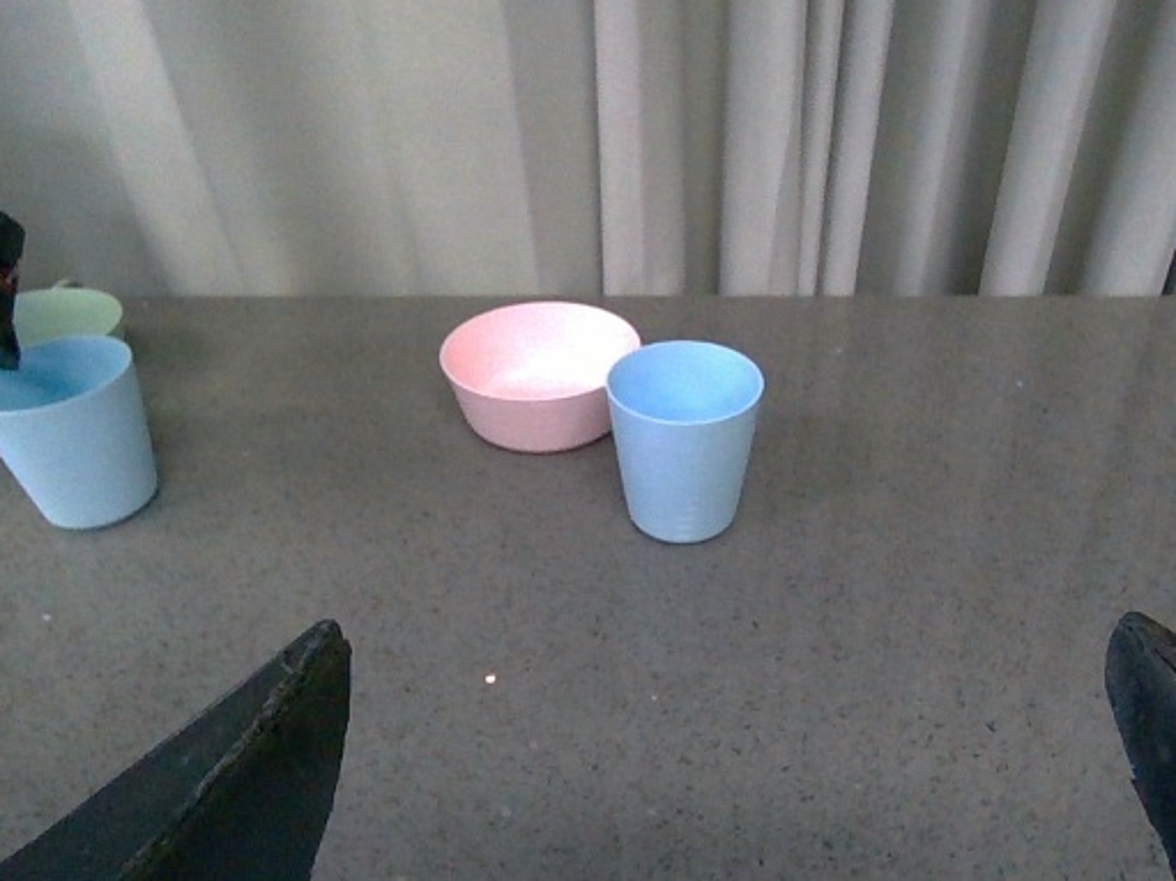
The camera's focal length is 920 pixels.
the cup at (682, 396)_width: 0.065 meters.
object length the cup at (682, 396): 0.103 meters.
